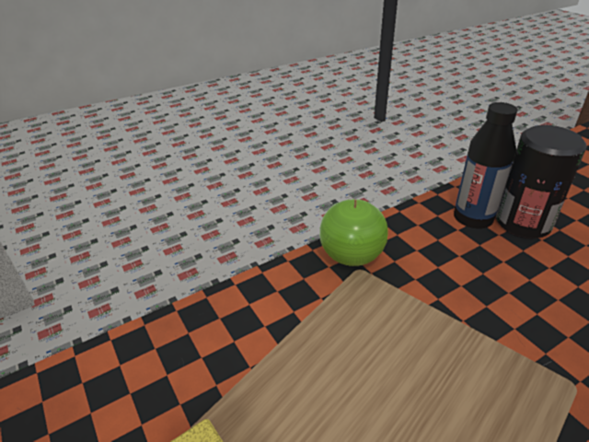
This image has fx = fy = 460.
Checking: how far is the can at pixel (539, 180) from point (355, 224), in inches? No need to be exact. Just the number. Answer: 8
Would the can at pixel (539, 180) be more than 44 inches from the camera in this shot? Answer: No.
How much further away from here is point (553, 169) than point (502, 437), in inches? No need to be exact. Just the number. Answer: 5
